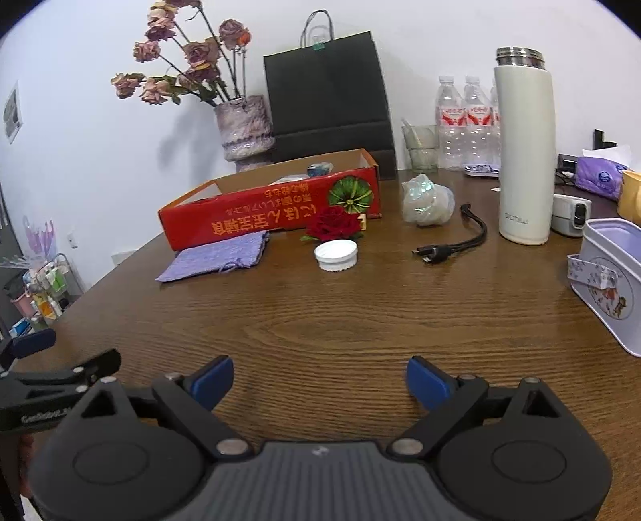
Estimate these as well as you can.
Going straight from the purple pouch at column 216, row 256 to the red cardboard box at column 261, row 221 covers 8 centimetres.
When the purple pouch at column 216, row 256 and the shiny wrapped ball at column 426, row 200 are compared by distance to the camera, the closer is the shiny wrapped ball.
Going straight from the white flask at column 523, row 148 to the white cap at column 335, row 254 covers 22 centimetres.
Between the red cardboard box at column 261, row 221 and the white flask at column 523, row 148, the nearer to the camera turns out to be the white flask.
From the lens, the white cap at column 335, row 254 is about 28 centimetres away.
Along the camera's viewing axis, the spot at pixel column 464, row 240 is 30 centimetres out.
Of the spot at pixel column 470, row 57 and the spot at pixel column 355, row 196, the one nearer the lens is the spot at pixel column 355, row 196.
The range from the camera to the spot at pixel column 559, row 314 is 18 centimetres.
